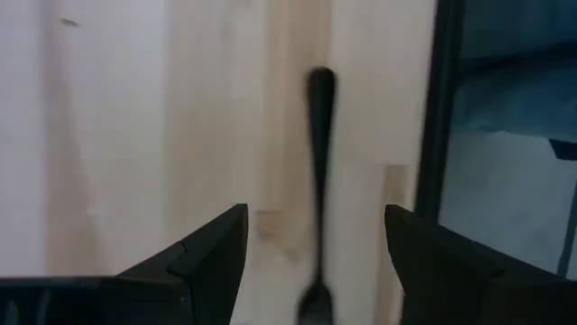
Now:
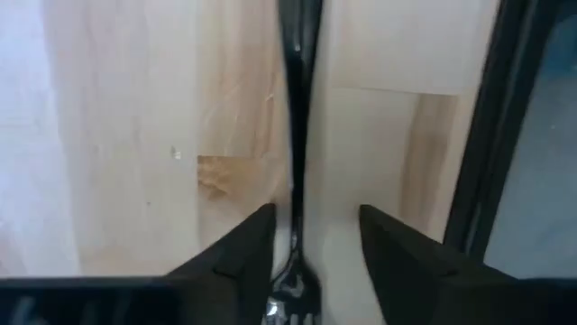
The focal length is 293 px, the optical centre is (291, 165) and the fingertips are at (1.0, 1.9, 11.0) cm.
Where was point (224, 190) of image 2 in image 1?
[272, 233]
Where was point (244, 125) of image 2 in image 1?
[287, 189]
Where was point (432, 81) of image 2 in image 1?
[393, 154]
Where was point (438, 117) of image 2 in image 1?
[398, 181]
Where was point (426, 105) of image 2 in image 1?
[391, 174]
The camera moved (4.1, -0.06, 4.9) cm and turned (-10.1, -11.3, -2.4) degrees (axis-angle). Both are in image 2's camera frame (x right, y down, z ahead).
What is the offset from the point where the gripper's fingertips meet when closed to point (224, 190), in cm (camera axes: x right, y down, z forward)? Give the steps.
Match in image 1: (272, 233)
Lens distortion: small
With the camera's turn undone = (272, 233) rotated by (10.1, 11.3, 2.4) degrees = (328, 181)
Parallax in x = 328 - 224 = 104 px
Pixels from centre = 328 - 291 = 37 px
Depth = (focal length * move right - pixels from centre * move ahead) / parallax = (293 * 4.1 - 37 * 4.9) / 104 = (1201.3 - 181.3) / 104 = 1020 / 104 = 9.8 cm
Right of the camera = (x - centre x) * depth / focal length = (224 - 291) * 9.8 / 293 = -2.2 cm
Down from the camera = (y - centre y) * depth / focal length = (190 - 165) * 9.8 / 293 = 0.8 cm
From the fingertips = (right, down, depth) - fingertips = (-2.2, 0.8, 9.8) - (1.0, 1.9, 11.0) = (-3.2, -1.1, -1.2) cm
Is that point where the fingertips would close? maybe
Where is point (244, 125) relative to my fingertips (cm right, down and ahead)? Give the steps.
Match in image 1: (287, 189)
Lens distortion: small
With the camera's turn undone = (287, 189) rotated by (10.1, 11.3, 2.4) degrees = (346, 138)
Parallax in x = 346 - 244 = 102 px
Pixels from centre = 346 - 291 = 55 px
Depth = (focal length * move right - pixels from centre * move ahead) / parallax = (293 * 4.1 - 55 * 4.9) / 102 = (1201.3 - 269.5) / 102 = 931.8 / 102 = 9.1 cm
Right of the camera = (x - centre x) * depth / focal length = (244 - 291) * 9.1 / 293 = -1.5 cm
Down from the camera = (y - centre y) * depth / focal length = (125 - 165) * 9.1 / 293 = -1.2 cm
From the fingertips = (right, down, depth) - fingertips = (-1.5, -1.2, 9.1) - (1.0, 1.9, 11.0) = (-2.5, -3.1, -1.9) cm
Is that point where the fingertips would close? no
